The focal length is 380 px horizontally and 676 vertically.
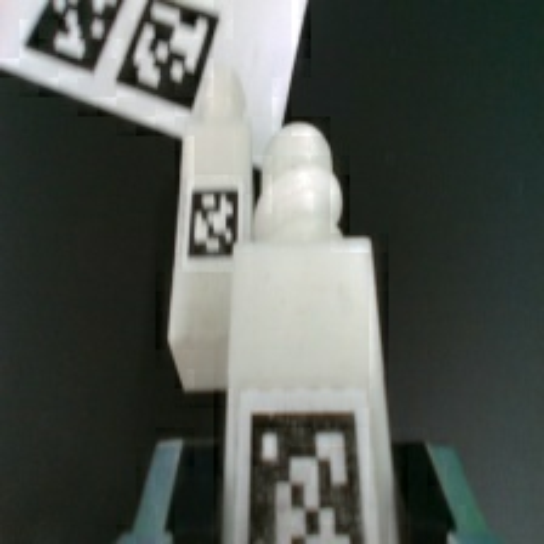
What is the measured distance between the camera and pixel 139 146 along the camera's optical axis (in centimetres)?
20.0

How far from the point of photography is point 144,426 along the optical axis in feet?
0.518

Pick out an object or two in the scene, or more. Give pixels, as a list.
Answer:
- white leg (302, 292)

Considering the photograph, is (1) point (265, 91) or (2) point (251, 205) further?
(1) point (265, 91)

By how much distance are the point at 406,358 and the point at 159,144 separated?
0.136 metres

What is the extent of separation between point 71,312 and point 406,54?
19.2 centimetres

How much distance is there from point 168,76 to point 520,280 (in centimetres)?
18.7

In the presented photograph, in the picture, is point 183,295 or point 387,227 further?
point 387,227

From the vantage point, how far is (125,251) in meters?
0.182

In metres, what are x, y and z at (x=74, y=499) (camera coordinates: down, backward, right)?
(0.051, -0.149, -0.078)

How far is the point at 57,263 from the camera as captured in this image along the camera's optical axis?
0.179 m

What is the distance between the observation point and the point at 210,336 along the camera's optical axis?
5.41 inches

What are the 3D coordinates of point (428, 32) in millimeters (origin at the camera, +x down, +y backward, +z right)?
(-78, -228, 90)

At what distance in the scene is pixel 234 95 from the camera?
0.178m

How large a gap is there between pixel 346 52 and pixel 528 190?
103 mm

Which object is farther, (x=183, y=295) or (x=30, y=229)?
(x=30, y=229)

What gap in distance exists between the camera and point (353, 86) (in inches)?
8.48

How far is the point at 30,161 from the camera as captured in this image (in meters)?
0.195
